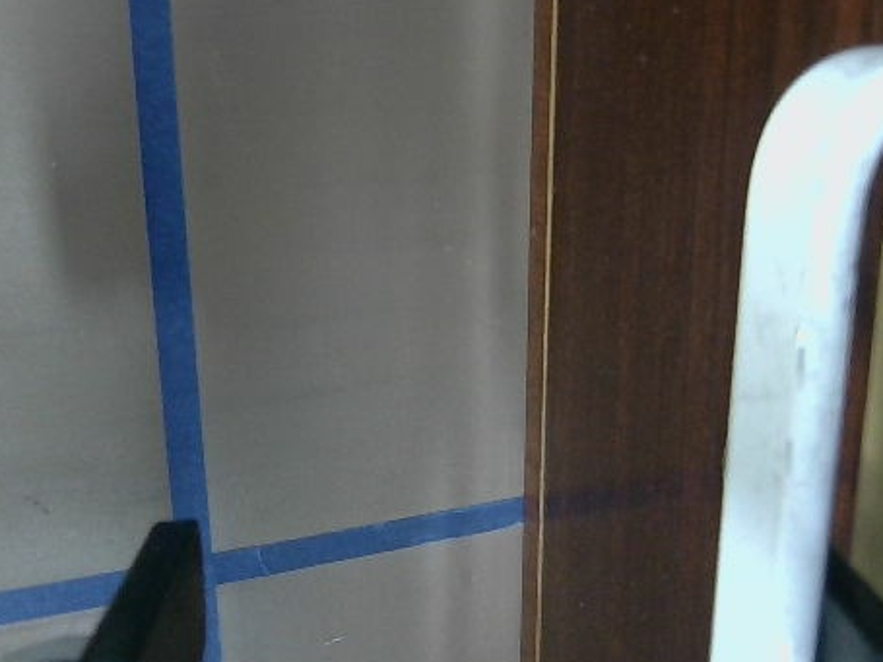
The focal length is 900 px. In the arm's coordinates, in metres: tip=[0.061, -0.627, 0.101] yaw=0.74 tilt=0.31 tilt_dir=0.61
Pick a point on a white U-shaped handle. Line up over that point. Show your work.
White U-shaped handle: pixel (790, 327)
Spot straight below the gripper: (333, 362)
Offset right in the image: about 0.031 m
Offset up in the image: about 0.046 m
Image right, in the arm's axes = (cos(yaw), sin(yaw)) = (cos(0.74), sin(0.74)) = (0.738, 0.674)
Image up, in the arm's axes = (-sin(yaw), cos(yaw)) = (-0.674, 0.738)
Move = offset right * image right + offset up * image up = 0.031 * (0.738, 0.674) + 0.046 * (-0.674, 0.738) = (-0.008, 0.055) m
Goal = tip + move = (0.061, -0.627) + (-0.008, 0.055) = (0.053, -0.572) m
Distance to move = sqrt((-0.008)^2 + 0.055^2) = 0.056 m
Already lined up (within 0.02 m)? 0.056 >= 0.02, so no
